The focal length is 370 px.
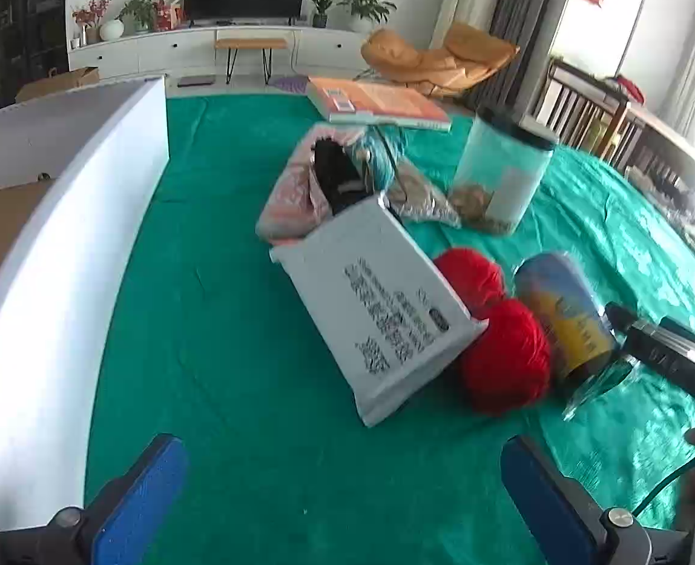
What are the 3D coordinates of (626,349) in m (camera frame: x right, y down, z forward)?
(0.158, 0.032, 0.166)

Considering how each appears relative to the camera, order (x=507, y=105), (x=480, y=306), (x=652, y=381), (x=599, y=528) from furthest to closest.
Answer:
1. (x=507, y=105)
2. (x=652, y=381)
3. (x=480, y=306)
4. (x=599, y=528)

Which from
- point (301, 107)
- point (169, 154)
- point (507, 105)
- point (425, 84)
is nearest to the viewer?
point (169, 154)

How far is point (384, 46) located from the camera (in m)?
1.875

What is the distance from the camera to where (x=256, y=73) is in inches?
92.27

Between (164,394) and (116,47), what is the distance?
295.6cm

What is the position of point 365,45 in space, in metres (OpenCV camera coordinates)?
(0.107, -1.389, 1.862)

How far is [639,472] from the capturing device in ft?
0.604

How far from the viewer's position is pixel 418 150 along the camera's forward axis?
0.467 meters

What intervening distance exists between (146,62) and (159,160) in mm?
2632

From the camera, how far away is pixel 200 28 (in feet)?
6.684

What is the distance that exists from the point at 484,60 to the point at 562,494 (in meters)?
2.421

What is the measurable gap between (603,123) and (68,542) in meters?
2.482

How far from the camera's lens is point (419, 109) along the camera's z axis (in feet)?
1.783

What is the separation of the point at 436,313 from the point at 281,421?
101 millimetres

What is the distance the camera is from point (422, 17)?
233.5 centimetres

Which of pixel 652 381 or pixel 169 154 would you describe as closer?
pixel 652 381

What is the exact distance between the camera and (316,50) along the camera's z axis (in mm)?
2339

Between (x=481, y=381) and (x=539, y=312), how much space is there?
0.070 m

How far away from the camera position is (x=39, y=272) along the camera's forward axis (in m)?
0.121

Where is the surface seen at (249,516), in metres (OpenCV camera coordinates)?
(-0.046, 0.108, 0.146)

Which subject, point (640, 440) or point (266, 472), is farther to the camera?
point (640, 440)

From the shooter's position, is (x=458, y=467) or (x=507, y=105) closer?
(x=458, y=467)
